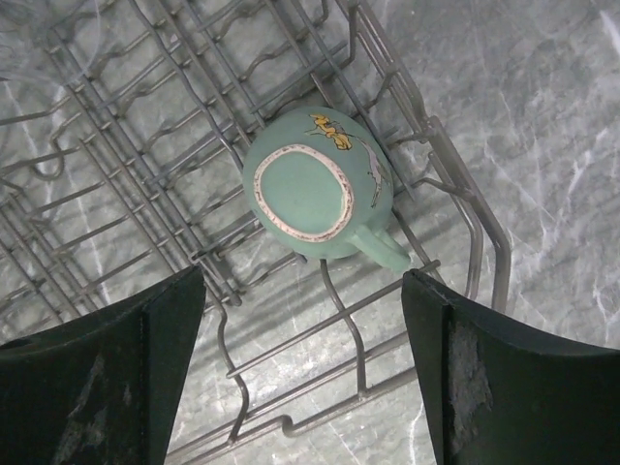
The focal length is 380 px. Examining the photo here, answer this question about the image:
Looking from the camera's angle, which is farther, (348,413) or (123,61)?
(348,413)

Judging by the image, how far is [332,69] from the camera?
0.772ft

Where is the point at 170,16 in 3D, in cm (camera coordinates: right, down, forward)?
(-9.3, -13.4, 23.8)

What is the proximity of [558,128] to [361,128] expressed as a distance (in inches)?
4.83

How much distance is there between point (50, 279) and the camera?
0.936 feet

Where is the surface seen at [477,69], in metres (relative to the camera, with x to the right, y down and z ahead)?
(0.096, -0.097, 0.228)

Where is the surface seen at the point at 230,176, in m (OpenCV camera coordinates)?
(-0.059, -0.036, 0.258)

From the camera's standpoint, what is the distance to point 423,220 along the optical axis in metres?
0.250

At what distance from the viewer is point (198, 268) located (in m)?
0.141

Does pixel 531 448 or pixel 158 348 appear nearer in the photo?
pixel 531 448

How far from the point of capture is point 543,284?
250 mm

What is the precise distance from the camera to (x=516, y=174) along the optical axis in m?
0.237

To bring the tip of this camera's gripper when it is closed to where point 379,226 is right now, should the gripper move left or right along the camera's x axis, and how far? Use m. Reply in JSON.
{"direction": "right", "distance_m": 0.036}

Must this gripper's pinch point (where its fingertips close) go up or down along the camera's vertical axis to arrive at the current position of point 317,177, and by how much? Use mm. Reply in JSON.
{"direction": "up", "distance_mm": 41}

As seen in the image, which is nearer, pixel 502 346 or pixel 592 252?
pixel 502 346

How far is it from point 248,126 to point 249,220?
0.062m

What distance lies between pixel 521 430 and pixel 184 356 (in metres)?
0.098

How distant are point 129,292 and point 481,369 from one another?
0.884 ft

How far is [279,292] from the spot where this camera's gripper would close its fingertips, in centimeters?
12.7

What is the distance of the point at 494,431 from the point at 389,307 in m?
0.187

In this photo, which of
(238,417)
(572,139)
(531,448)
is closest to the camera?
(531,448)

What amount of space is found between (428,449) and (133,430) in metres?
0.261

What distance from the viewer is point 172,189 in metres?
0.265

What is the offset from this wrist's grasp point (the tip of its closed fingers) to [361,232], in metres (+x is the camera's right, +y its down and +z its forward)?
(0.025, -0.015, 0.042)

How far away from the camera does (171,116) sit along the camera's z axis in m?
0.254

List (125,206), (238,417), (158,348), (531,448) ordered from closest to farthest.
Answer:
(531,448)
(158,348)
(125,206)
(238,417)

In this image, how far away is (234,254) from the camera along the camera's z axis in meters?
0.269
